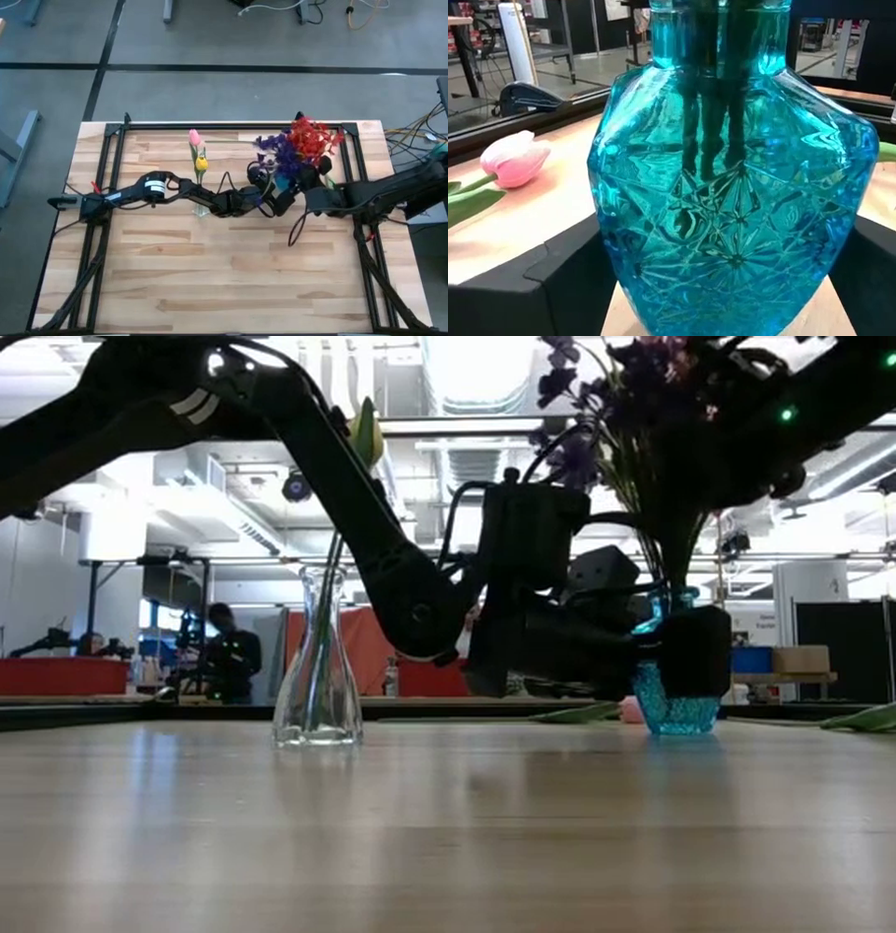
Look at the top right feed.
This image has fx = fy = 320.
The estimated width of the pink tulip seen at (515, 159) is 4 centimetres.
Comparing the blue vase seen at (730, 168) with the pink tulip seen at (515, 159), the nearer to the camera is the blue vase.
